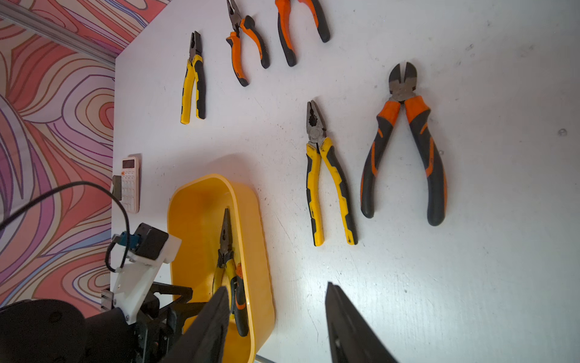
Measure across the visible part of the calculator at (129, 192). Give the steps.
Real span ≈ 13.8 cm
Endpoints: (129, 212), (130, 157)
Apparent span = √((130 - 129)² + (212 - 157)²) = 55 px
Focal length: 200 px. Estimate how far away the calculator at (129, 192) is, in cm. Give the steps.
Distance from the camera = focal length · real span / apparent span = 200 · 13.8 / 55 = 50.2 cm
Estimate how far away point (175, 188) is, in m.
0.450
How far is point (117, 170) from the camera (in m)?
0.615
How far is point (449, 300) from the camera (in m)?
0.197
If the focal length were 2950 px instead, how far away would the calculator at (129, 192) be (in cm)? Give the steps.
Distance from the camera = focal length · real span / apparent span = 2950 · 13.8 / 55 = 740.2 cm
